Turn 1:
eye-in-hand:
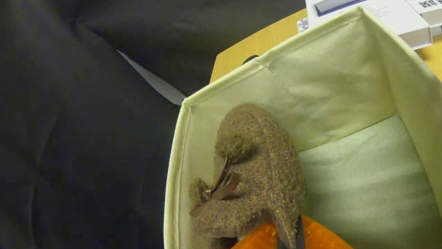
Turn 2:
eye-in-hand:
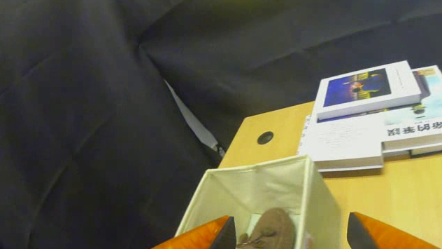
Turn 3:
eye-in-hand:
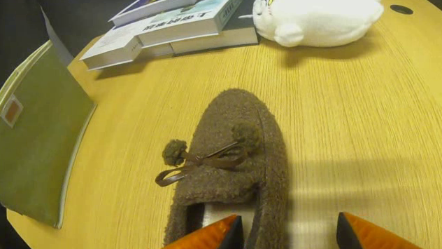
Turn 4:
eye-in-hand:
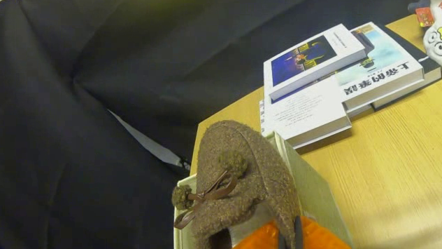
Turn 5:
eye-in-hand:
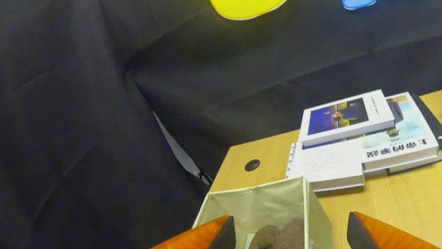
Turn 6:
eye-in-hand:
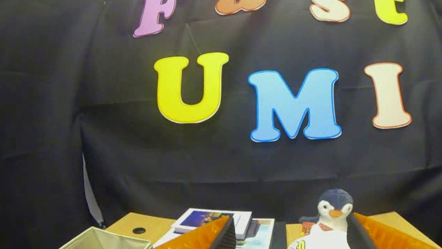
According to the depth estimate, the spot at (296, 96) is 33.6in from the camera.
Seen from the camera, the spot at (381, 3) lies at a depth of 29.8in.
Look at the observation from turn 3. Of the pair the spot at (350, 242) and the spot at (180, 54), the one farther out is the spot at (180, 54).
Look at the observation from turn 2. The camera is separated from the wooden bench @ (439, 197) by 8.6in.
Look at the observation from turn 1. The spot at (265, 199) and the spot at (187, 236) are 2.7in apart.
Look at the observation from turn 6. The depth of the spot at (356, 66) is 30.9in.
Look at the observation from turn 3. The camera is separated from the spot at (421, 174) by 6.0in.
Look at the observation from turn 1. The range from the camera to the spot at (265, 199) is 4.8in.
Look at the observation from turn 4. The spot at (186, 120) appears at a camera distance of 36.9in.
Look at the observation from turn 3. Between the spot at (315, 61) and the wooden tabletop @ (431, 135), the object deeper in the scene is the spot at (315, 61).
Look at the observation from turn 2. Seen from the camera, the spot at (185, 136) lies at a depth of 39.5in.
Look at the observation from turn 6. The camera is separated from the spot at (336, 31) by 32.0in.
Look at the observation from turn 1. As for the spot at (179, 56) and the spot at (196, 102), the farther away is the spot at (179, 56).
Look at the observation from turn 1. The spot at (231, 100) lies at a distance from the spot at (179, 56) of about 25.4in.
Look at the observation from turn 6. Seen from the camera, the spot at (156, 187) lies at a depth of 38.8in.
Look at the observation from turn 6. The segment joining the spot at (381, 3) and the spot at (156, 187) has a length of 57.2in.
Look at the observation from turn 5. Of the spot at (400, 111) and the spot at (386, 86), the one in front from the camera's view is the spot at (400, 111).
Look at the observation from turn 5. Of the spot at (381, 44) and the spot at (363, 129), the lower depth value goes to the spot at (363, 129).
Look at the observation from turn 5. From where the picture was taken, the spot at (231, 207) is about 15.9in away.
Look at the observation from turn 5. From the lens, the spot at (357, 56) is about 24.6in away.
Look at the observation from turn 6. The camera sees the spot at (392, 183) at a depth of 27.5in.
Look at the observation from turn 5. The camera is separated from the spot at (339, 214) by 14.8in.
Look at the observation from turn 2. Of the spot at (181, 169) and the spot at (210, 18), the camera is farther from the spot at (181, 169).
